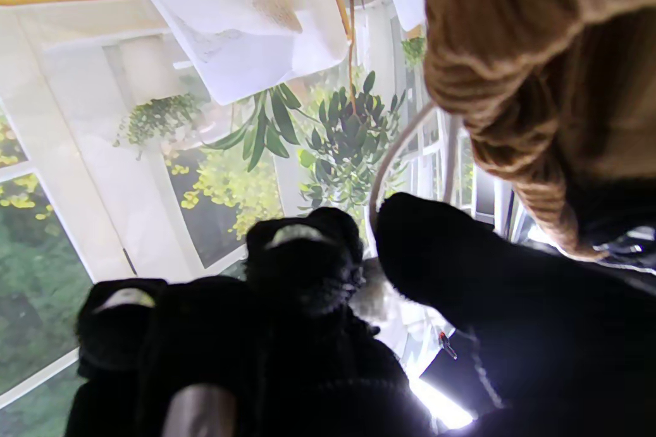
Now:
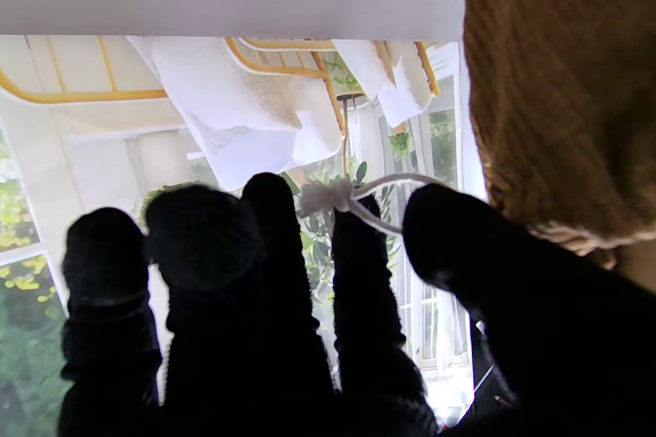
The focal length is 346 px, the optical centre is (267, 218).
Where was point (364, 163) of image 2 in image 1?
[372, 73]
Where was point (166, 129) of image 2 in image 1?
[148, 35]
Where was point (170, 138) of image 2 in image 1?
[153, 44]
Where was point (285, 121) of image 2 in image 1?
[282, 23]
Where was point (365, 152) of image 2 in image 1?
[373, 60]
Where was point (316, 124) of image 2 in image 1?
[318, 26]
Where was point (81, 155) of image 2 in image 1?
[58, 65]
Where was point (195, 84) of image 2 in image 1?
out of view
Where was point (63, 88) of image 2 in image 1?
out of view
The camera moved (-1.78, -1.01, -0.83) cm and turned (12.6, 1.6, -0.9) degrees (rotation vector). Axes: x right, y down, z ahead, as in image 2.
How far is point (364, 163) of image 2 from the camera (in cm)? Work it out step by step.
In image 1: (372, 73)
Lens distortion: small
With the camera's turn undone = (372, 73) rotated by (-12.6, -1.6, 0.9) degrees = (357, 158)
Disparity in x = 357 - 364 = -7 px, too small to triangulate
Depth by eye ≈ 71.9 cm
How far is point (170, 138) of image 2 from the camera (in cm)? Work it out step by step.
In image 1: (153, 44)
Lens distortion: small
With the camera's turn undone = (153, 44) rotated by (-12.6, -1.6, 0.9) degrees = (154, 128)
Disparity in x = 154 - 170 = -16 px
Pixels from centre = 154 - 267 = -113 px
Depth = (focal length * move right - pixels from centre * move ahead) / disparity = (346 * (-1.78) - (-113) * (-0.83)) / (-16) = (-615.88 - 93.79) / (-16) = -709.67 / (-16) = 44.4 cm
